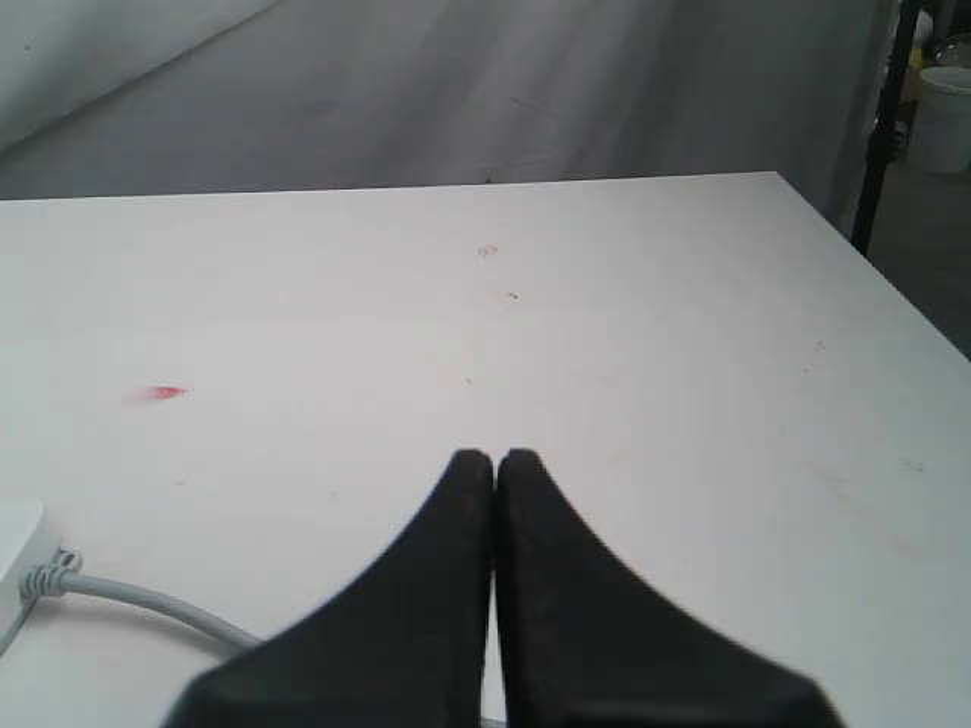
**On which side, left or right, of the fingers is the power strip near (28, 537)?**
Easy: left.

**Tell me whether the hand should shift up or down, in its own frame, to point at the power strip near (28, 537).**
Go down.

